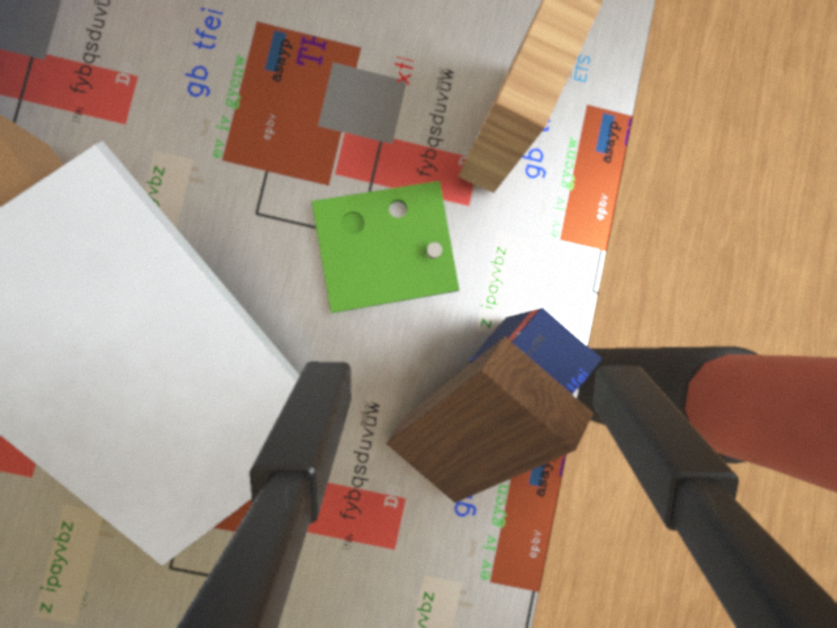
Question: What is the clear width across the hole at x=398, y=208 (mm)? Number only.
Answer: 14

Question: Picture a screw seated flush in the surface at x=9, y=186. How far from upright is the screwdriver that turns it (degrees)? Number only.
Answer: 0

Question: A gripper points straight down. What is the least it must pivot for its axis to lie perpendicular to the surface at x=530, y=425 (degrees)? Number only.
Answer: 58

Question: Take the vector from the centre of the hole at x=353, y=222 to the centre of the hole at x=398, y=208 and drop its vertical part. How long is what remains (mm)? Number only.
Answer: 36

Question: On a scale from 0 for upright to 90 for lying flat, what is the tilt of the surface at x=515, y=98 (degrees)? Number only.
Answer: 90

